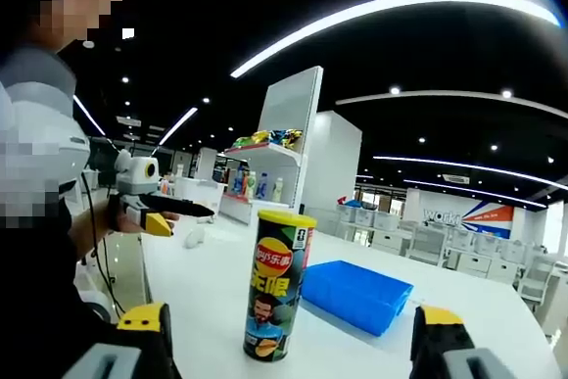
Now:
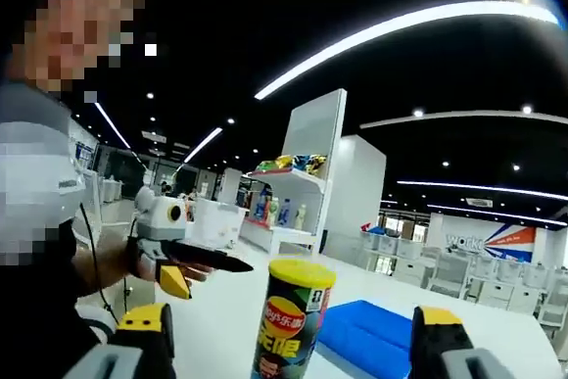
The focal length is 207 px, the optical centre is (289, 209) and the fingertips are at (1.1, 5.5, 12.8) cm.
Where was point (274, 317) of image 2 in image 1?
[265, 257]
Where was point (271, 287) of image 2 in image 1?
[260, 230]
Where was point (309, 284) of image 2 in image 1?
[294, 223]
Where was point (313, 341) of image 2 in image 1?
[301, 281]
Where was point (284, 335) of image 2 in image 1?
[275, 273]
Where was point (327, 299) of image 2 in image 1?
[310, 239]
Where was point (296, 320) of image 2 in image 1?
[284, 258]
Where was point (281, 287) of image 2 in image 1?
[269, 228]
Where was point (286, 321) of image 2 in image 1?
[276, 259]
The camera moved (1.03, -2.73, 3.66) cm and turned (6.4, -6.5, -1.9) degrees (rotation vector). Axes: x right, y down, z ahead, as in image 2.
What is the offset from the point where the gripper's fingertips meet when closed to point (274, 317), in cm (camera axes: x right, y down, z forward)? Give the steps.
Same point in image 1: (265, 257)
Lens distortion: too large to triangulate
Depth by eye ≈ 17.7 cm
Right of the camera ≈ -1.4 cm
Down from the camera ≈ 10.3 cm
Offset = (right, down, depth) - fingertips = (-1.4, 10.3, 17.7) - (1.1, 5.5, 12.8) = (-2.5, 4.8, 4.9) cm
Between the fingers? no
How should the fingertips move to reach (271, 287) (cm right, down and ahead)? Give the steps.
Same point in image 1: (260, 230)
Lens distortion: too large to triangulate
Depth by eye ≈ 18.5 cm
Right of the camera ≈ -1.7 cm
Down from the camera ≈ 7.4 cm
Offset = (right, down, depth) - fingertips = (-1.7, 7.4, 18.5) - (1.1, 5.5, 12.8) = (-2.8, 1.9, 5.7) cm
Between the fingers? no
